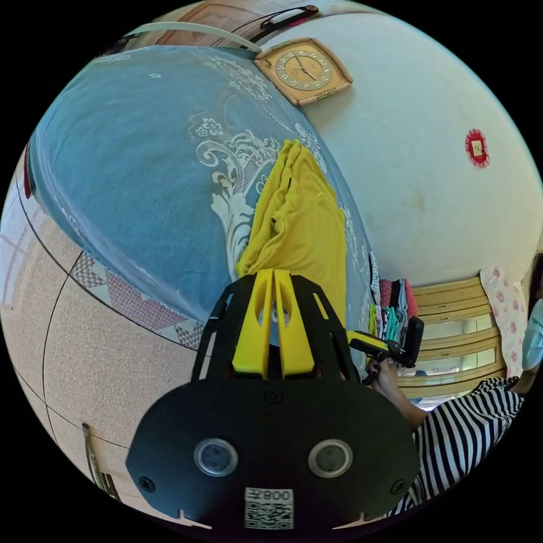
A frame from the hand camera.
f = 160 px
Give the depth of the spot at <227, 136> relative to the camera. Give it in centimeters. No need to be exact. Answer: 18 centimeters.
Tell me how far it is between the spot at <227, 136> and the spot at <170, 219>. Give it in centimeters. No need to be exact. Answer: 18 centimeters.
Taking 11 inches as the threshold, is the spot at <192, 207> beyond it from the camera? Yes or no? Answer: No.
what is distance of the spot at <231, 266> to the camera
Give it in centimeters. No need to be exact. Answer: 17 centimeters.
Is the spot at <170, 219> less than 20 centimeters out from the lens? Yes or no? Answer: Yes.
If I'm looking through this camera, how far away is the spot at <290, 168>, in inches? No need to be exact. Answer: 11 inches.
